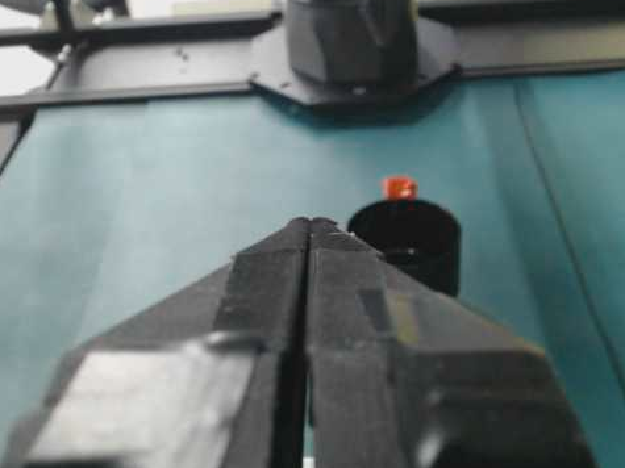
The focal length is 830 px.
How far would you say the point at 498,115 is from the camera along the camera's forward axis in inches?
29.67

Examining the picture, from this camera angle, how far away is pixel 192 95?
2.757 ft

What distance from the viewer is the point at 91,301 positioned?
58.3 centimetres

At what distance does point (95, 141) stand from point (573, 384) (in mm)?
499

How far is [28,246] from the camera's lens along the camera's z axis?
0.646m

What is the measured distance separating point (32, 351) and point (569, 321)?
0.350 metres

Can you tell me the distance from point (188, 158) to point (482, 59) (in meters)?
0.330

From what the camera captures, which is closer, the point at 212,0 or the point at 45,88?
the point at 45,88

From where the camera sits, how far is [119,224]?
2.166ft

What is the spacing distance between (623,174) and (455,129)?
0.155 m

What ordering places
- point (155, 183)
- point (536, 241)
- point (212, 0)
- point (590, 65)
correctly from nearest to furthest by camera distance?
point (536, 241) → point (155, 183) → point (590, 65) → point (212, 0)

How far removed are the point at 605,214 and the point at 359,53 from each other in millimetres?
288

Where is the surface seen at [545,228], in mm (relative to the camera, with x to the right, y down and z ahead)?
(173, -4, 606)

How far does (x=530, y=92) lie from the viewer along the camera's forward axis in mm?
786

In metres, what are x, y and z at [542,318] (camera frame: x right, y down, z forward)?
(0.148, 0.055, 0.525)

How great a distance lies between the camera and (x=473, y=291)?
21.85 inches

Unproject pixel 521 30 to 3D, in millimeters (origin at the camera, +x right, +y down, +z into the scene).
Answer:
(232, -226, 906)

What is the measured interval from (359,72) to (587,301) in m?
0.350

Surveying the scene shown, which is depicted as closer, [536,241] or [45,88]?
[536,241]

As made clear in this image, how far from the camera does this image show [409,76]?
2.622 ft

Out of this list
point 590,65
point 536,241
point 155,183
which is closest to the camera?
point 536,241

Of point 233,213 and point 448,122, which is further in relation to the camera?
point 448,122

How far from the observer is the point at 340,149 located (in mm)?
727
